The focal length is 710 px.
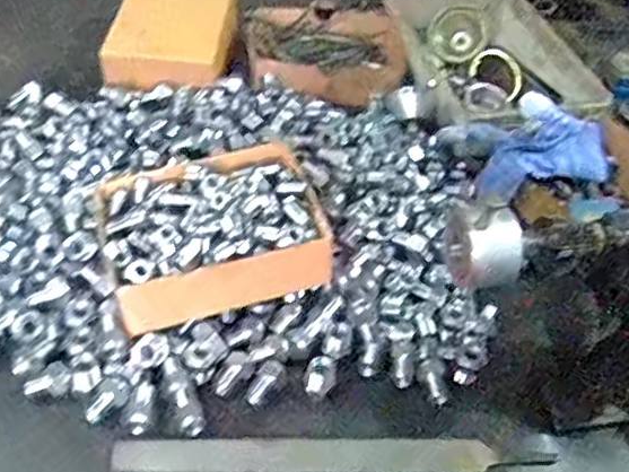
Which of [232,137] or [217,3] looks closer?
[232,137]

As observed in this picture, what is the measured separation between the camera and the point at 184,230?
0.503 metres

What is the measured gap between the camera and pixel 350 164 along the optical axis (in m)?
0.640

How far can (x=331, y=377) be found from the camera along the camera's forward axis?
0.522 m

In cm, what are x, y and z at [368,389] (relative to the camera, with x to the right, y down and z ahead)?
(4.0, 11.3, 52.9)

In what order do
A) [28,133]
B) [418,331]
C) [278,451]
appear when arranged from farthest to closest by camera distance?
[28,133]
[418,331]
[278,451]

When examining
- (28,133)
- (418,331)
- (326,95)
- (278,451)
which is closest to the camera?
(278,451)

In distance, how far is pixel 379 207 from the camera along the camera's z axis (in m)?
0.630

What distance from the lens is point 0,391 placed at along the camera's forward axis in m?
0.498

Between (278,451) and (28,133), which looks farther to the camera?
(28,133)

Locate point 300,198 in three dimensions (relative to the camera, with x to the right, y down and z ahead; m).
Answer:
(-0.010, -0.028, 0.532)

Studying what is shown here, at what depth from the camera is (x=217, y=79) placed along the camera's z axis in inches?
29.21

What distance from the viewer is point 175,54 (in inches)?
29.23

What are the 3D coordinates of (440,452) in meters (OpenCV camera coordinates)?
(0.088, 0.150, 0.495)

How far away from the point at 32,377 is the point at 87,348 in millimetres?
42

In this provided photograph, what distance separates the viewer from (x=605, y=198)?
26.96 inches

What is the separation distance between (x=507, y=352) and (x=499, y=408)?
4.1 cm

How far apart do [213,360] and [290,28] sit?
1.517ft

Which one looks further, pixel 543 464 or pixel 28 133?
pixel 28 133

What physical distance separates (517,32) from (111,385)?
2.008 ft

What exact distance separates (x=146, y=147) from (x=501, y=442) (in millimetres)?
410

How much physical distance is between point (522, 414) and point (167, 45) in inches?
19.83

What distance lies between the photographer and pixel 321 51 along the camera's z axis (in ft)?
2.720
